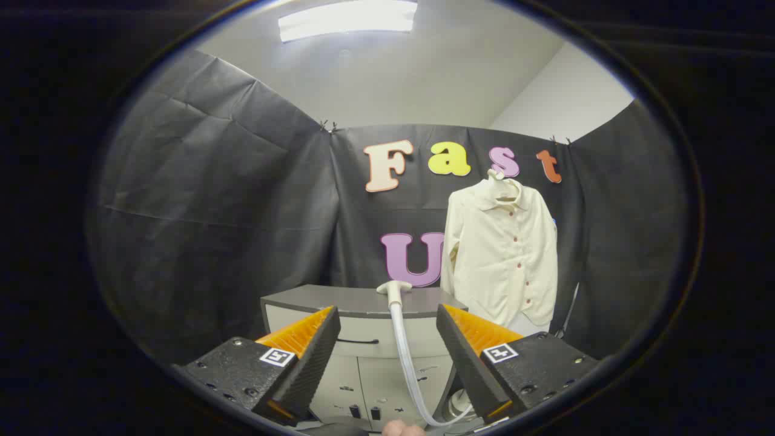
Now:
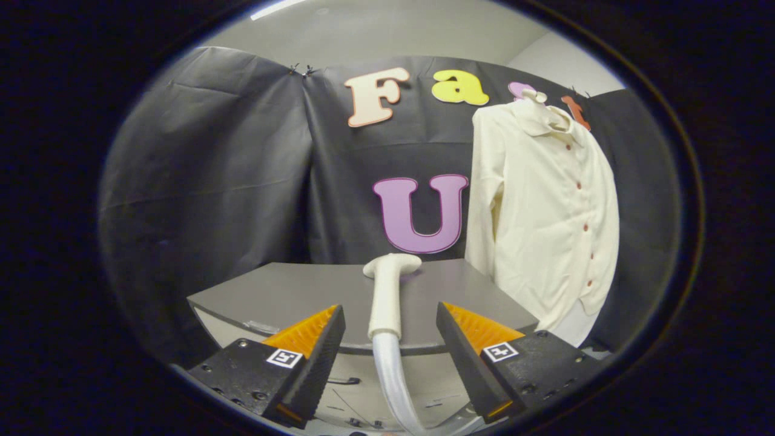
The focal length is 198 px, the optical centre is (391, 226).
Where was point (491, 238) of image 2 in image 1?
[451, 273]
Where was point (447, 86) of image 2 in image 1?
[440, 158]
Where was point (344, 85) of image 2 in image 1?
[363, 152]
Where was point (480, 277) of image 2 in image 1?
[447, 295]
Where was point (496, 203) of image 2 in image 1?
[455, 254]
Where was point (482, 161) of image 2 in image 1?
[448, 229]
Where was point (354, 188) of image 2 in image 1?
[367, 239]
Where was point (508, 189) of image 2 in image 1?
[461, 246]
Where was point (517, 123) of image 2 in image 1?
[475, 202]
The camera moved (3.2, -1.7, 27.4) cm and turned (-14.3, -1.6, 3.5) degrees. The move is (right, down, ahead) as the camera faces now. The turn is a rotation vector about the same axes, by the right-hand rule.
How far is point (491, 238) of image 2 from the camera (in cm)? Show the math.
Match in image 1: (451, 273)
Lens distortion: too large to triangulate
Estimated depth ≈ 30.6 cm
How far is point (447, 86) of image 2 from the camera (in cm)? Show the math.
Match in image 1: (440, 158)
Lens distortion: too large to triangulate
Estimated depth ≈ 57.0 cm
